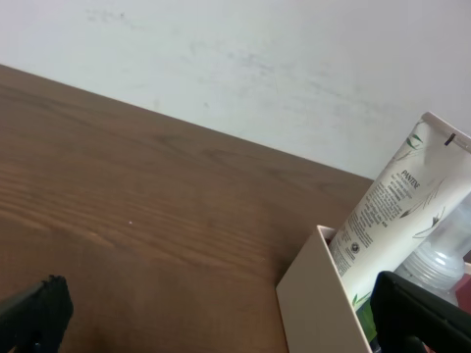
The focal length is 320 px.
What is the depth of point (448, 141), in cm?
20.4
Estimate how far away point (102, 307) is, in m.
0.26
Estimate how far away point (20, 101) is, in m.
0.49
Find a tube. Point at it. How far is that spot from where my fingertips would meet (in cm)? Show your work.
Where the fingertips would meet: pixel (209, 289), depth ≈ 9.5 cm
Tube: pixel (441, 163), depth ≈ 20.5 cm
Forward = object depth − fingertip depth = 20.5 − 9.5 = 11.0 cm
Right of the fingertips ≈ 14.9 cm
Down from the fingertips ≈ -4.3 cm
Total distance = √(forward² + right² + down²) = √(11.0² + 14.9² + (-4.3)²) = 19.0 cm
